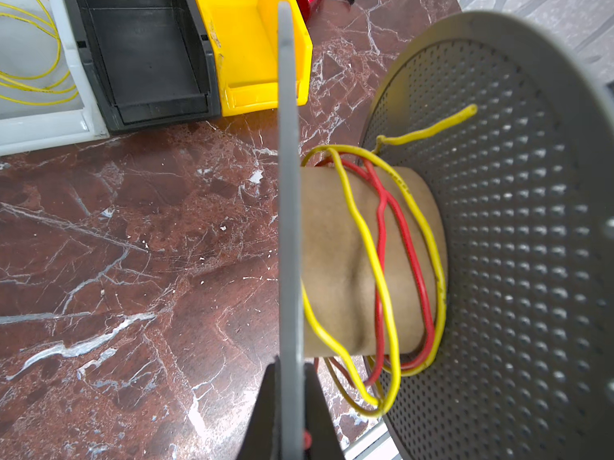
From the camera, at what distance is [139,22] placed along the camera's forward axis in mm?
332

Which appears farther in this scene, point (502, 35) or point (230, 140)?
point (230, 140)

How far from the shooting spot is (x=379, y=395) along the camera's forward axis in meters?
0.13

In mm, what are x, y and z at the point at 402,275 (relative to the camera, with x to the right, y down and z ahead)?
(35, 16, 105)

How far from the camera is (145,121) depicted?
28.4cm

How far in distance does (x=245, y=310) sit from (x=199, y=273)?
68 mm

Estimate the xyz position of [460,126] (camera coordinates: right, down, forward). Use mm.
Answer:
(55, -35, 101)

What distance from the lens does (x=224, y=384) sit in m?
0.30

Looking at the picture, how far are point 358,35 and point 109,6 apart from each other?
37.0cm

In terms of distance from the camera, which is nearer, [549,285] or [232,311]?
[549,285]

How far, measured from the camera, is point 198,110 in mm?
309

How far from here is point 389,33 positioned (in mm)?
500

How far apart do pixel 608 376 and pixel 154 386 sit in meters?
0.33

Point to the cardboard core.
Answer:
[330,256]

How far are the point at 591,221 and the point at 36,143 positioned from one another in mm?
381

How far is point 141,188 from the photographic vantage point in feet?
1.00

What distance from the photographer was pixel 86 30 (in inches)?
9.70

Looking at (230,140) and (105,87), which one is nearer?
(105,87)
